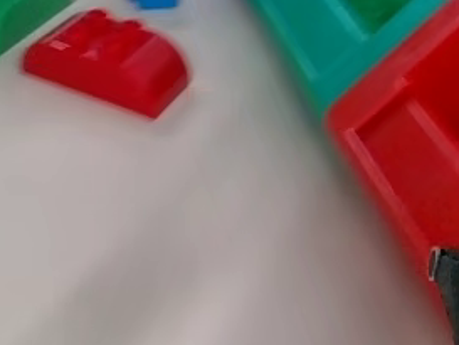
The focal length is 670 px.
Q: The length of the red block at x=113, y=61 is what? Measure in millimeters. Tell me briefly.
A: About 58 mm, I think.
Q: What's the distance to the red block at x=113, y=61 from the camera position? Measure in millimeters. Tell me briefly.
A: Roughly 255 mm from the viewpoint.
